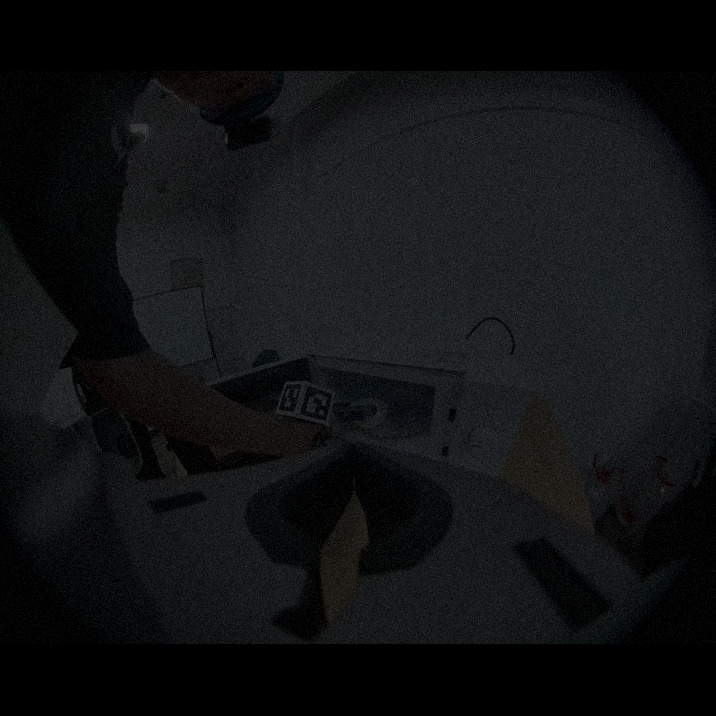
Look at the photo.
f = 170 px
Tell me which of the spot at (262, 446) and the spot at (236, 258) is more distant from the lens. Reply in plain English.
It's the spot at (236, 258).
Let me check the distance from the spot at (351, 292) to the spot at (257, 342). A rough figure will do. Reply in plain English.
Somewhere around 56 in.
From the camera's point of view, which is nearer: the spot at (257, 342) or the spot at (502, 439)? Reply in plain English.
The spot at (502, 439), I think.
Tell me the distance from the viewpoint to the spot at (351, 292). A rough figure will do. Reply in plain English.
Around 35 in.
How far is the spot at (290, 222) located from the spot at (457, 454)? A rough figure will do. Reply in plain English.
About 62 in.
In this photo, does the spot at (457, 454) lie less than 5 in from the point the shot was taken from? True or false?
False
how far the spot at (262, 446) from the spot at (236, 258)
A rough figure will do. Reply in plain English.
approx 99 in
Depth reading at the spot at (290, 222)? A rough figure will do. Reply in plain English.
It's about 41 in away.
